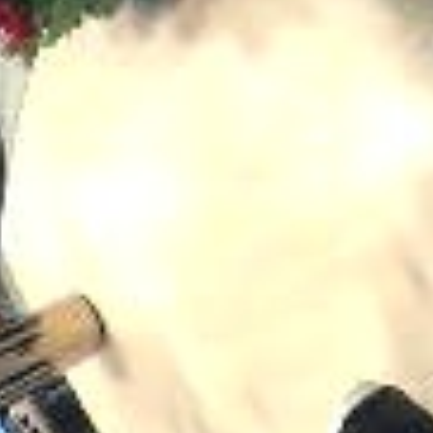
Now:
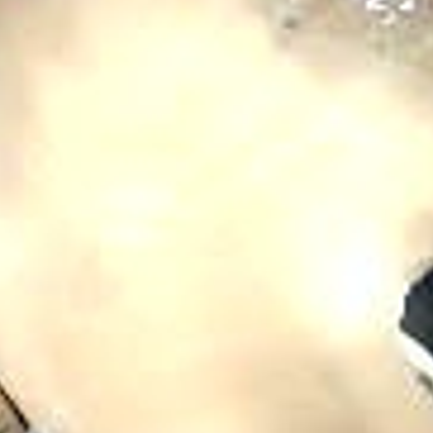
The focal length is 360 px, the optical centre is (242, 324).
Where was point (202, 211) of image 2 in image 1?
[370, 105]
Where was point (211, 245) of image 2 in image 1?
[372, 121]
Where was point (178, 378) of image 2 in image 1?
[325, 211]
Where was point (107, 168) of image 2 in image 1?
[313, 83]
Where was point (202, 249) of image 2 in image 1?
[365, 124]
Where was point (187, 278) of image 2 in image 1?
[353, 140]
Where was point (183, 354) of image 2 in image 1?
[335, 191]
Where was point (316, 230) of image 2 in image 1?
[426, 112]
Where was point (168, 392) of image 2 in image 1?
[313, 226]
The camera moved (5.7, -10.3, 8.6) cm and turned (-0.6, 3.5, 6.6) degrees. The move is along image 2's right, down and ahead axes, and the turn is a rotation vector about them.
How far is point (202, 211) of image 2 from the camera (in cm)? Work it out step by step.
Match in image 1: (370, 105)
Lens distortion: too large to triangulate
Depth ≈ 9.3 cm
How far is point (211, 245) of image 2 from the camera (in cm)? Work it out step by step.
Match in image 1: (372, 121)
Lens distortion: too large to triangulate
Depth ≈ 9.8 cm
